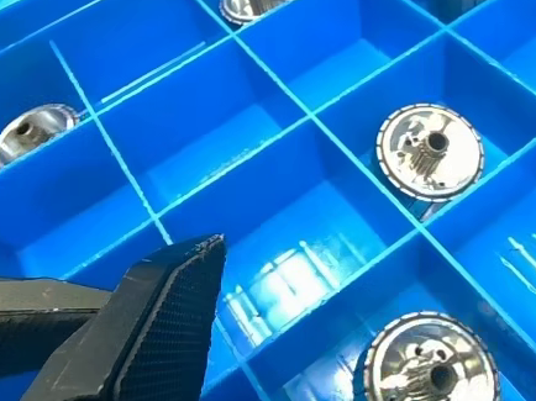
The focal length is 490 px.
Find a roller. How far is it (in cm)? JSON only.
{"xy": [427, 383], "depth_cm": 11.7}
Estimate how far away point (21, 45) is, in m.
0.18
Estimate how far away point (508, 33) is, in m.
0.19
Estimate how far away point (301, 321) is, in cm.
12.4
